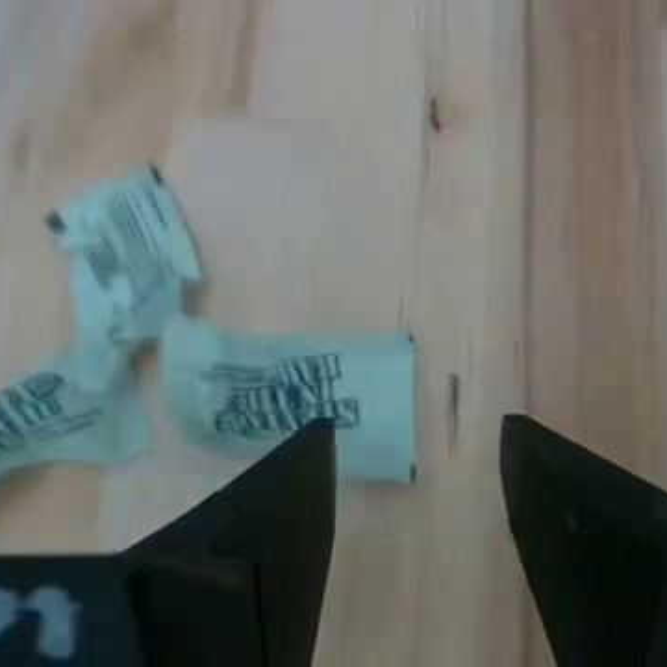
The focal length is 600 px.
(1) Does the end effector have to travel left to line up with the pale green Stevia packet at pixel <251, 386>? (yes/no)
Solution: Yes.
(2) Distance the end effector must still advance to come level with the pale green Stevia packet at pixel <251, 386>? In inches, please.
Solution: 1.1 in.
